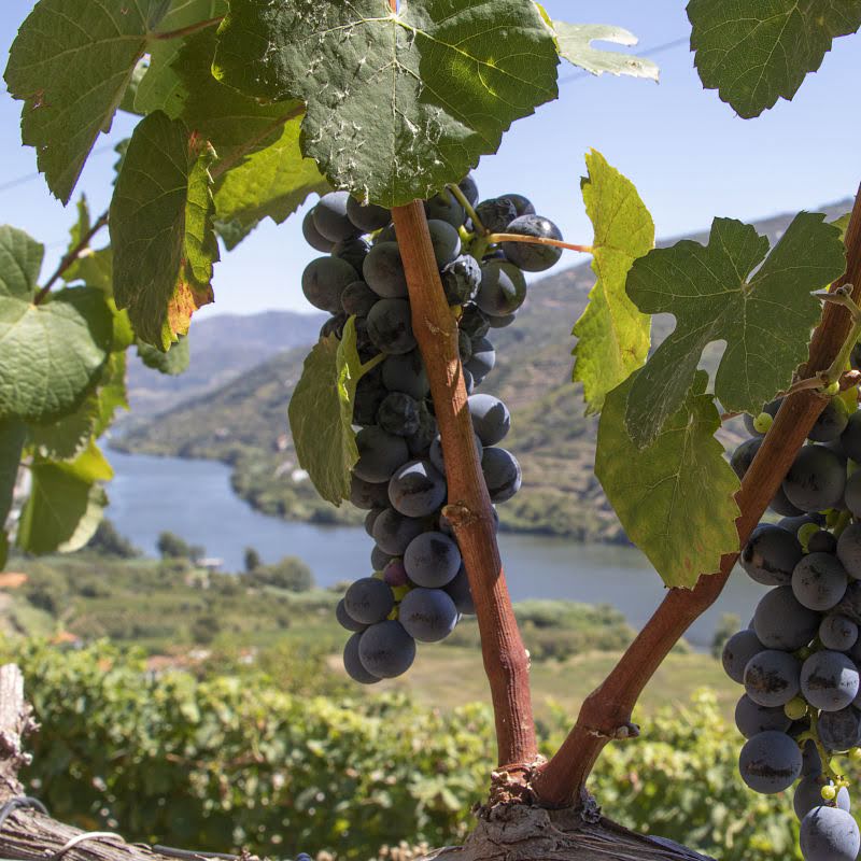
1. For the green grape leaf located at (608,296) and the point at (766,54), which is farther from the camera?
green grape leaf located at (608,296)
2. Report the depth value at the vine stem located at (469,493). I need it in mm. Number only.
438
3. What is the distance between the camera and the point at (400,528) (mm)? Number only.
471
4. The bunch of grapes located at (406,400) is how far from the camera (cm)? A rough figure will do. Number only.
46
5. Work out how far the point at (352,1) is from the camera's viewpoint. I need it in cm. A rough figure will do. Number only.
38
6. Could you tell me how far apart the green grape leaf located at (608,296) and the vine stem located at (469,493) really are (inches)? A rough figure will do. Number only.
4
